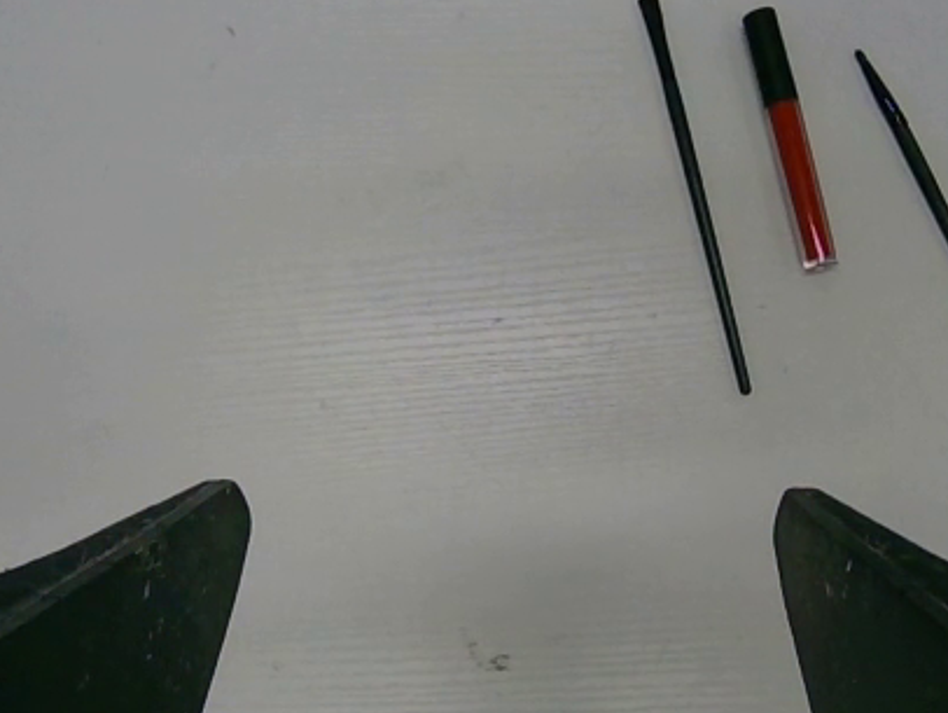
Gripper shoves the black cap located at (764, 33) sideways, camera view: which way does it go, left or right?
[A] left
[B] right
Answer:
B
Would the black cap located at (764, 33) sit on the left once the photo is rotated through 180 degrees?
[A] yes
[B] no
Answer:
A
